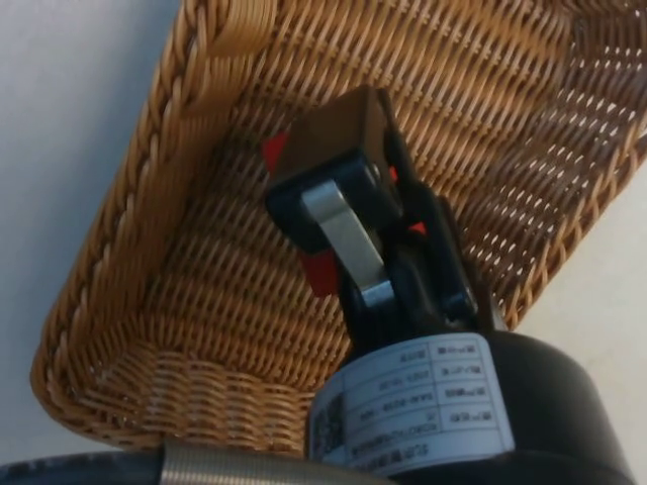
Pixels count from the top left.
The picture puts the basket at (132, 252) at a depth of 27.7 cm.
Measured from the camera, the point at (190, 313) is 32.4 cm away.
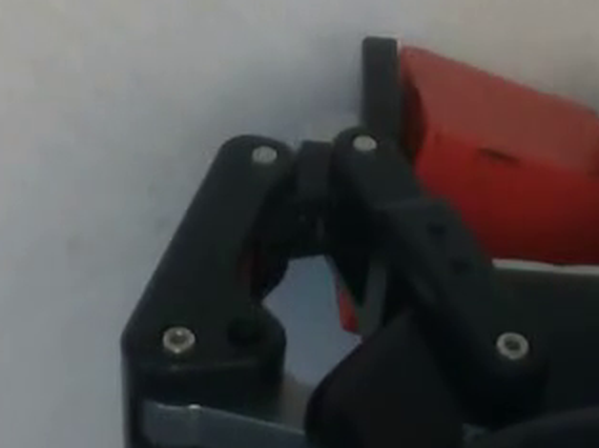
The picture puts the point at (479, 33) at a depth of 27.1 cm.
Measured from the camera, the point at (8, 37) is 26.5 cm away.
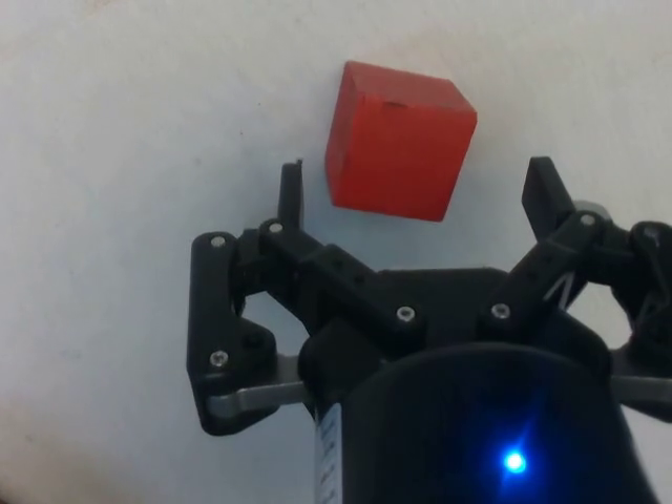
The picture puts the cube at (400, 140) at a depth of 25.1 cm.
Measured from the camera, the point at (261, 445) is 40.5 cm away.
